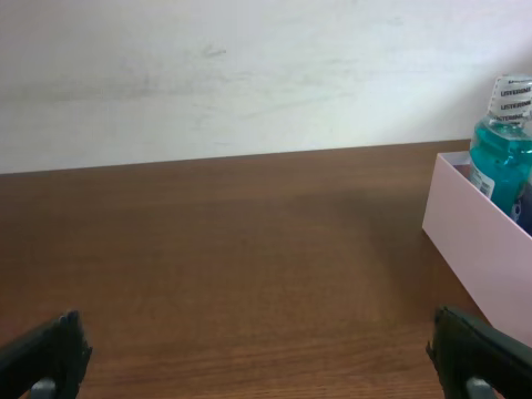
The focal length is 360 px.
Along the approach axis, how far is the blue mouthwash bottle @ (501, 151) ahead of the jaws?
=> 0.212 m.
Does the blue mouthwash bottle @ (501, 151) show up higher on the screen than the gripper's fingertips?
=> Yes.
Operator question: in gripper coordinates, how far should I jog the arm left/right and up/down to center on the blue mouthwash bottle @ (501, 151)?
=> Right: 0.197 m; down: 0.021 m.
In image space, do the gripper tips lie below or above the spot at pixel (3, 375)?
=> Above.
